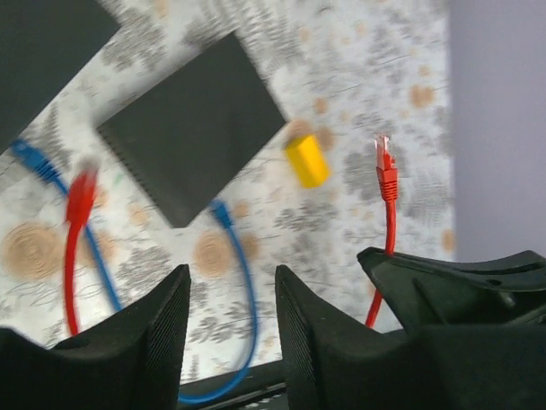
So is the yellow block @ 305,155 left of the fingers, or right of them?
right
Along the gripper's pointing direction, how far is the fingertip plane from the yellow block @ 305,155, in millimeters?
225
